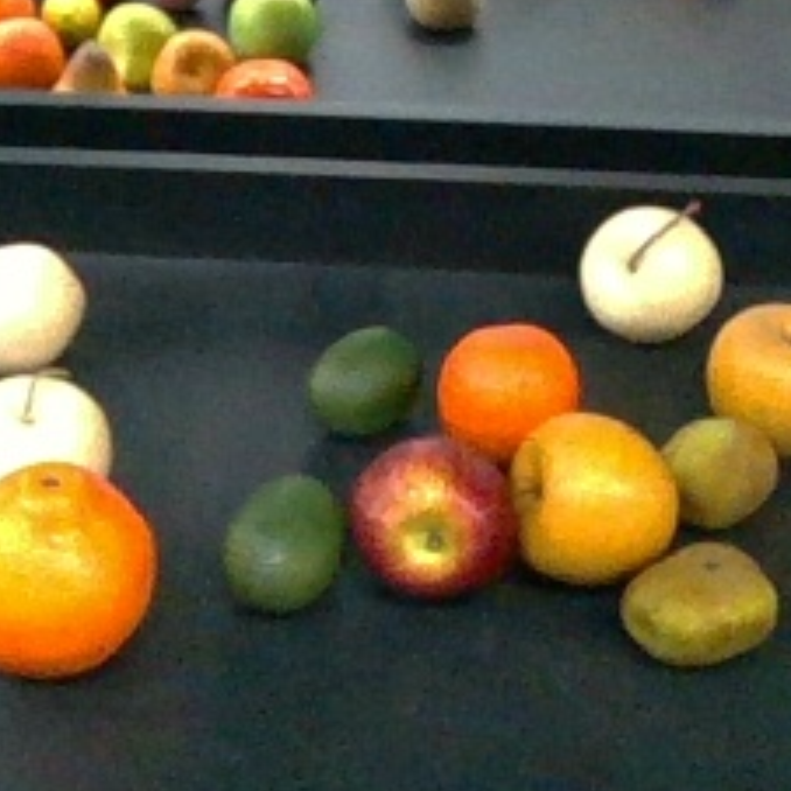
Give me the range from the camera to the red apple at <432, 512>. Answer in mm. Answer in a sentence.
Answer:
The red apple at <432, 512> appears at a camera distance of 703 mm.
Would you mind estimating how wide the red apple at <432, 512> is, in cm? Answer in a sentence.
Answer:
The real-world width of the red apple at <432, 512> is close to 8.1 cm.
